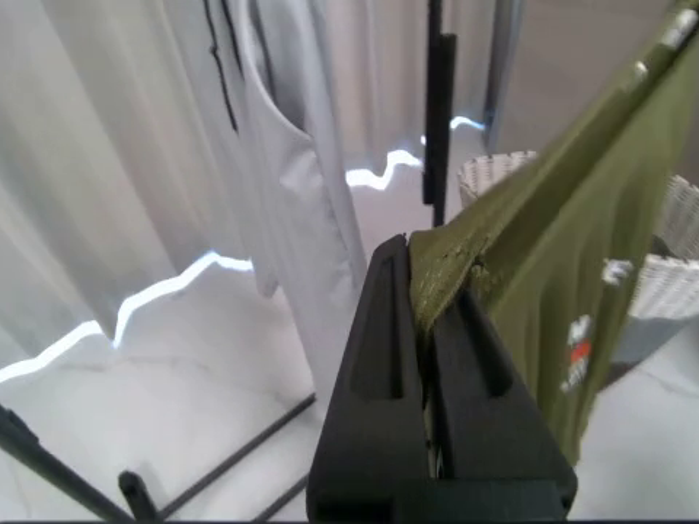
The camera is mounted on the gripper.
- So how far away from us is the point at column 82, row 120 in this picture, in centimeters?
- Depth: 104.7 cm.
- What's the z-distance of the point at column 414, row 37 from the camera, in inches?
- Maybe 59.8 in.
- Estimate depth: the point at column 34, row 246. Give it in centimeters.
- Maybe 108.3 cm.
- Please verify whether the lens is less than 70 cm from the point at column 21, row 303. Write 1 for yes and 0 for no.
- 0
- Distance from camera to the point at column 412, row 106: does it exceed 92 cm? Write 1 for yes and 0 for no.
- 1
